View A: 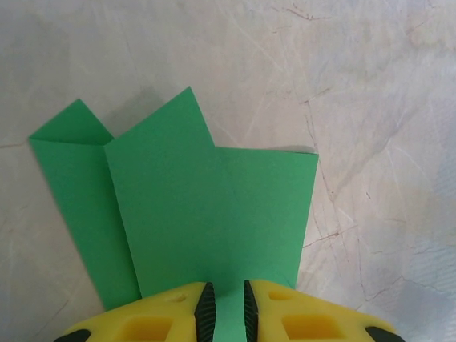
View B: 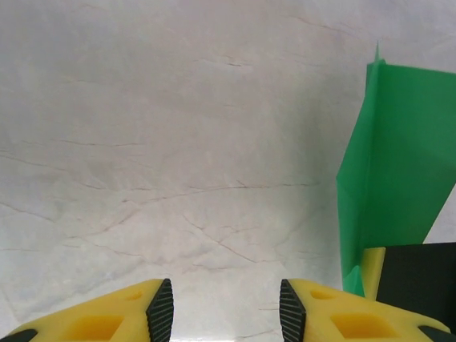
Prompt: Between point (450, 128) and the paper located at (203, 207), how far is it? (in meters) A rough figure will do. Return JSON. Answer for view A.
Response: {"answer_m": 0.16}

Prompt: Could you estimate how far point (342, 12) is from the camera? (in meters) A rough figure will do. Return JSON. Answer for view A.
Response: {"answer_m": 0.10}

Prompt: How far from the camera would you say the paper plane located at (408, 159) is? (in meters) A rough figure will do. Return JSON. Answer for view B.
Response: {"answer_m": 0.19}

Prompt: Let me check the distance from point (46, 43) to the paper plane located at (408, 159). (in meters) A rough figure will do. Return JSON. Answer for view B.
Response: {"answer_m": 0.21}

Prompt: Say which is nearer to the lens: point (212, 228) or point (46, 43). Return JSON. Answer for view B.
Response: {"answer": "point (46, 43)"}

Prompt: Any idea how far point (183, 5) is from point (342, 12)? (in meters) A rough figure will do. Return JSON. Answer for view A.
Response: {"answer_m": 0.06}

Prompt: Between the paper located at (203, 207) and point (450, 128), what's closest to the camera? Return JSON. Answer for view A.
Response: {"answer": "paper located at (203, 207)"}

